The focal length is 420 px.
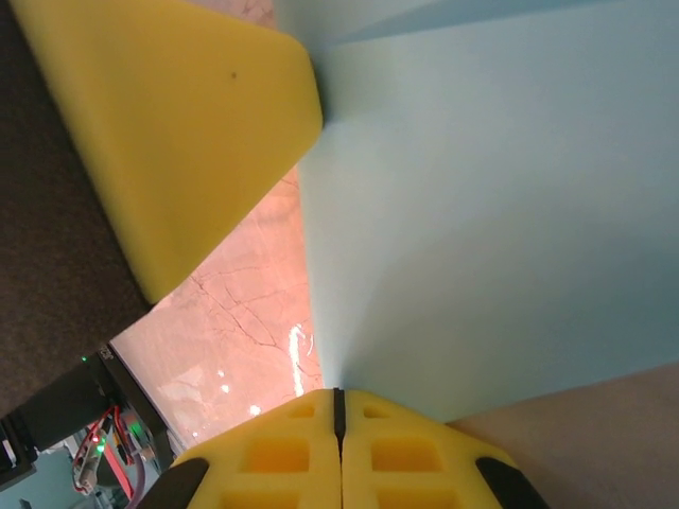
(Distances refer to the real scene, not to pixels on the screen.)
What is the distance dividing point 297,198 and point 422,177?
0.103 ft

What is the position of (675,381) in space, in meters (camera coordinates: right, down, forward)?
(0.038, 0.014, 0.046)

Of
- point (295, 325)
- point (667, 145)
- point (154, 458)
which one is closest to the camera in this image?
point (667, 145)

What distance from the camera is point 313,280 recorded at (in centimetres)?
9.1

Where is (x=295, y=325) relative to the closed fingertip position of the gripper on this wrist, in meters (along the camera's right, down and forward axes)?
(-0.011, -0.018, 0.011)

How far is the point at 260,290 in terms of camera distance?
0.363ft

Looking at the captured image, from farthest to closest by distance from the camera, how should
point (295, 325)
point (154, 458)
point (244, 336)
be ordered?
point (154, 458), point (244, 336), point (295, 325)

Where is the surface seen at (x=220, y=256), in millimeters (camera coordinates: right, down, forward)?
(-33, 0, 122)

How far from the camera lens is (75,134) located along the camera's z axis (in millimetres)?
40

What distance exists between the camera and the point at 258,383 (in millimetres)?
134

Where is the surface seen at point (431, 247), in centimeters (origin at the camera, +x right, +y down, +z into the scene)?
(1.5, -0.1, 6.5)

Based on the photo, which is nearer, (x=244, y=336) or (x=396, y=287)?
(x=396, y=287)

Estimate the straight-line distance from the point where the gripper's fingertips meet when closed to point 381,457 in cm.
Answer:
2.6

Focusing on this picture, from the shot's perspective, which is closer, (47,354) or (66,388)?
(47,354)

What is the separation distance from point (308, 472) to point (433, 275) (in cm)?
3.5

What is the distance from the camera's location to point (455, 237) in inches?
2.40

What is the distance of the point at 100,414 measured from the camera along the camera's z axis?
12.71 inches

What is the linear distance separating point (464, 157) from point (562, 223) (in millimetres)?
15

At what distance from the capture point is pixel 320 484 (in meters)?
0.06

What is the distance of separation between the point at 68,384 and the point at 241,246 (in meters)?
0.28

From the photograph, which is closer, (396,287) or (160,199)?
(160,199)

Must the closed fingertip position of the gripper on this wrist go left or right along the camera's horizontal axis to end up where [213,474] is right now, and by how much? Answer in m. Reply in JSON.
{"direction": "left", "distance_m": 0.019}

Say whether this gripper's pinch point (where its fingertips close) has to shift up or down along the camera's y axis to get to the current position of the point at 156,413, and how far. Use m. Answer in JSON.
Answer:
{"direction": "down", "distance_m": 0.074}

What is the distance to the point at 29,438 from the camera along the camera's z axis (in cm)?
29.1

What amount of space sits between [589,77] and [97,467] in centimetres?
46.9

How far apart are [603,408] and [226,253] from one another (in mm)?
94

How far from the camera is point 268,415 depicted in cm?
7.7
